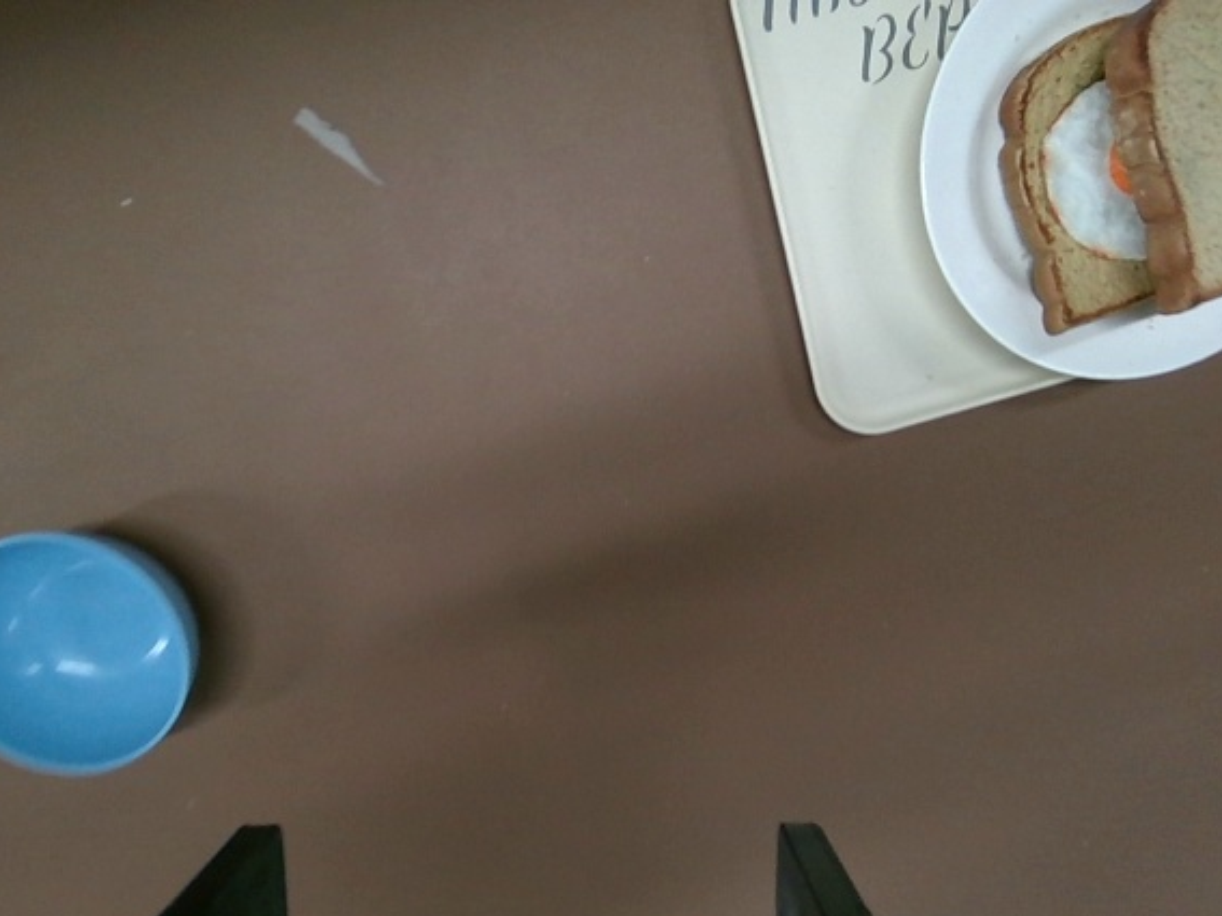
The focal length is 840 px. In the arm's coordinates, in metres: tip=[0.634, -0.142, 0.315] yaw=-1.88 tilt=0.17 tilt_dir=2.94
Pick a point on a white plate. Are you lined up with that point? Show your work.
White plate: at (979, 248)
Going straight down, the gripper lands at: (557, 491)
Offset right in the image ≈ 0.233 m
Offset up in the image ≈ 0.129 m
Image right, in the arm's axes = (cos(yaw), sin(yaw)) = (cos(-1.88), sin(-1.88)) = (-0.304, -0.953)
Image up, in the arm's axes = (-sin(yaw), cos(yaw)) = (0.953, -0.304)
Move = offset right × image right + offset up × image up = 0.233 × (-0.304, -0.953) + 0.129 × (0.953, -0.304) = (0.052, -0.261) m
Goal = tip + move = (0.634, -0.142) + (0.052, -0.261) = (0.686, -0.403) m
Length of the move = √(0.052² + (-0.261)²) = 0.266 m
Lined up (within 0.02 m)? 0.266 ≥ 0.02, so no
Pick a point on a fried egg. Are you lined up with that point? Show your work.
Fried egg: at (1085, 173)
Going straight down, the gripper lands at: (557, 491)
Offset right in the image ≈ 0.272 m
Offset up in the image ≈ 0.164 m
Image right, in the arm's axes = (cos(yaw), sin(yaw)) = (cos(-1.88), sin(-1.88)) = (-0.304, -0.953)
Image up, in the arm's axes = (-sin(yaw), cos(yaw)) = (0.953, -0.304)
Move = offset right × image right + offset up × image up = 0.272 × (-0.304, -0.953) + 0.164 × (0.953, -0.304) = (0.074, -0.309) m
Goal = tip + move = (0.634, -0.142) + (0.074, -0.309) = (0.708, -0.451) m
Length of the move = √(0.074² + (-0.309)²) = 0.318 m
Lined up (within 0.02 m)? 0.318 ≥ 0.02, so no
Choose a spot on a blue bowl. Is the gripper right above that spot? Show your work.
Blue bowl: at (59, 636)
Going straight down, the gripper lands at: (557, 491)
Offset right in the image ≈ -0.286 m
Offset up in the image ≈ -0.075 m
Image right, in the arm's axes = (cos(yaw), sin(yaw)) = (cos(-1.88), sin(-1.88)) = (-0.304, -0.953)
Image up, in the arm's axes = (-sin(yaw), cos(yaw)) = (0.953, -0.304)
Move = offset right × image right + offset up × image up = -0.286 × (-0.304, -0.953) + (-0.075) × (0.953, -0.304) = (0.015, 0.295) m
Goal = tip + move = (0.634, -0.142) + (0.015, 0.295) = (0.649, 0.153) m
Length of the move = √(0.015² + 0.295²) = 0.295 m
Lined up (within 0.02 m)? 0.295 ≥ 0.02, so no
